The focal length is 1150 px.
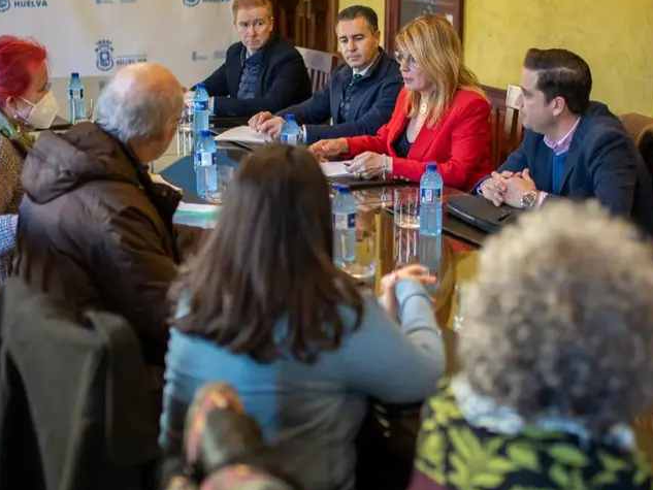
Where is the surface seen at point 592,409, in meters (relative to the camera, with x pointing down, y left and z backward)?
(0.18, -0.30, -1.28)

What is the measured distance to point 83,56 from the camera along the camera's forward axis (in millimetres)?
6856

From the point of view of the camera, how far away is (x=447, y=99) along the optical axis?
386cm

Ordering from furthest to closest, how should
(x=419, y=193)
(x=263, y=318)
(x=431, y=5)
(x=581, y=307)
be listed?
(x=431, y=5) → (x=419, y=193) → (x=263, y=318) → (x=581, y=307)

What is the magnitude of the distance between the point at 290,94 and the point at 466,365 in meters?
3.90

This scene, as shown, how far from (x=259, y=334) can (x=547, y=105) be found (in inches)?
69.5

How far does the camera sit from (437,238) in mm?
2826

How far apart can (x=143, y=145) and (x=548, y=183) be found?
133cm

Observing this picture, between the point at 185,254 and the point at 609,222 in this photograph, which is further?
the point at 185,254

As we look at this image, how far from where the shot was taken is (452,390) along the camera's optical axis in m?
1.43

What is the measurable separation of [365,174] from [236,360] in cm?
192

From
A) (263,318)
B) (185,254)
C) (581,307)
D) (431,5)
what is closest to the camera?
(581,307)

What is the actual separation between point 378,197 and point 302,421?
5.43ft

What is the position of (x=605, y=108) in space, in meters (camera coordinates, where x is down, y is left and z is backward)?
(-0.39, -0.81, -3.28)

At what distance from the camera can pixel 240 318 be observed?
66.1 inches

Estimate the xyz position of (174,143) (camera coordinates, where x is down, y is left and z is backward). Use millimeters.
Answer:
(-380, 568, -4352)

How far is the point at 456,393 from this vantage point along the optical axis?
1391 mm

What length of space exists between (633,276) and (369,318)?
1.66 feet

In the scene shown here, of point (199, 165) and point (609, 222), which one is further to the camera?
point (199, 165)

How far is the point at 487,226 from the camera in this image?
2.93m

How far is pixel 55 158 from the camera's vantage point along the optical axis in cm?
234

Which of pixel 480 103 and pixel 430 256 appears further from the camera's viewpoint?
pixel 480 103

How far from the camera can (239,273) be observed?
1677mm
